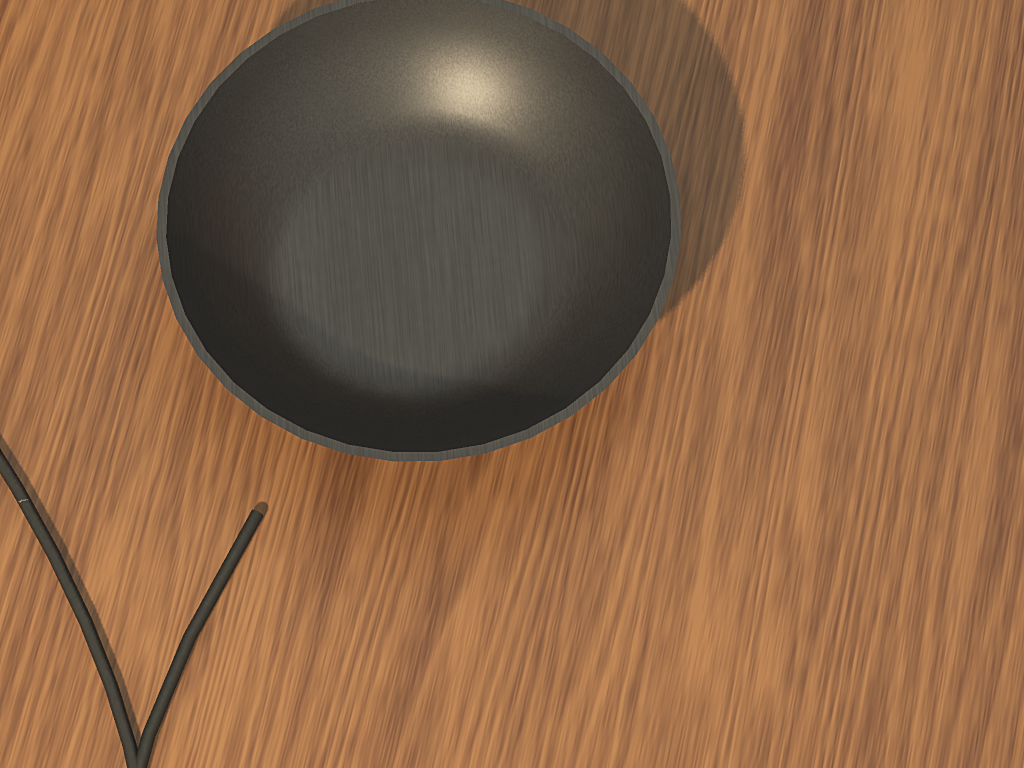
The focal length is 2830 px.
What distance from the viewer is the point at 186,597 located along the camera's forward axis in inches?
34.05

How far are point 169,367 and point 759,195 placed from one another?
0.198m

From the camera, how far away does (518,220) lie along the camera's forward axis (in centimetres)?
90.8

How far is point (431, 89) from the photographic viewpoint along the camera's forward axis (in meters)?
0.916

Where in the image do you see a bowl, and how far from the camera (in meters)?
(418,226), 0.908 meters

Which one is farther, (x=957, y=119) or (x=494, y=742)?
(x=957, y=119)

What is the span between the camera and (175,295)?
86.1 centimetres

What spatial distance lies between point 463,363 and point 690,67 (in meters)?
0.131

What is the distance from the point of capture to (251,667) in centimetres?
85.6

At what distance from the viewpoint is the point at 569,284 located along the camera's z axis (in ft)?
2.942

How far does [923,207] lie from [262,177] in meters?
0.213

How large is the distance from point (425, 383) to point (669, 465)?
81mm

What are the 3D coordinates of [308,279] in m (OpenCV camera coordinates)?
(-0.065, -0.033, 0.901)

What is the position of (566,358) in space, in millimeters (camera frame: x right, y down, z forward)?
(17, -8, 879)

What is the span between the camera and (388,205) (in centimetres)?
91.0

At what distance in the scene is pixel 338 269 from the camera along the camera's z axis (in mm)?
902
